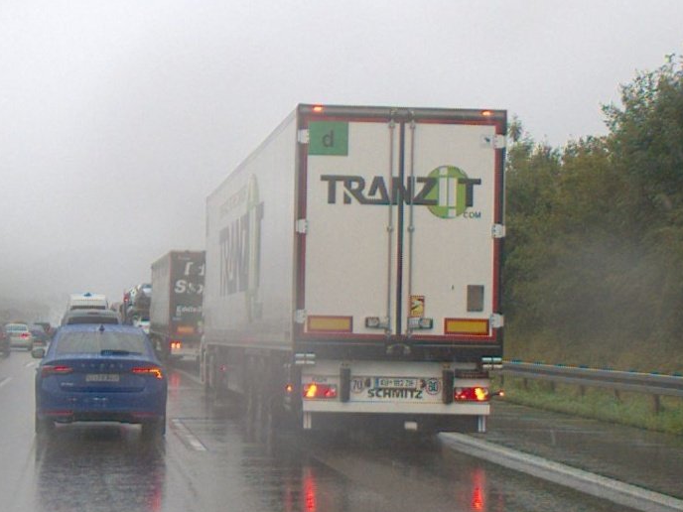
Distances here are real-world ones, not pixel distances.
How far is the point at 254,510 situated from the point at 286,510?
387 millimetres

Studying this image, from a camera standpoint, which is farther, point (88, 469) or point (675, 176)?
point (675, 176)

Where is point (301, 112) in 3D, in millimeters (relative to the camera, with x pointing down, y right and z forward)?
(-1677, -507, 19852)

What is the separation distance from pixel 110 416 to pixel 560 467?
5.57 metres

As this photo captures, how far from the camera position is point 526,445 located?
19.7m

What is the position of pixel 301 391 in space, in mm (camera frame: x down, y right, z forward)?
(1572, -497, 19546)

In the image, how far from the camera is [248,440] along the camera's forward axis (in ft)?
63.8

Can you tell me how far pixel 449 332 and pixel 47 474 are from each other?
530cm

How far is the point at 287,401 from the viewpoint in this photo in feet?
63.9

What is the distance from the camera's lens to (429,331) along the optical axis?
19739mm

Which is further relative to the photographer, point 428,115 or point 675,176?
point 675,176

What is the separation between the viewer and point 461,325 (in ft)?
65.0

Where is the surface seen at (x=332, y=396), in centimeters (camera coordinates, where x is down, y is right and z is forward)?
(163, -13, 1958)

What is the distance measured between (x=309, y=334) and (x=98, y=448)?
3.06m

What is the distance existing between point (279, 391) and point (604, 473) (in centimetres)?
396

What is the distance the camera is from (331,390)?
19.6m

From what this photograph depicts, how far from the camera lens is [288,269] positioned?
19568 millimetres

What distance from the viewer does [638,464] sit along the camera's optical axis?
19.5 meters

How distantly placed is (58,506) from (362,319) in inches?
177

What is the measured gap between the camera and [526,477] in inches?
774
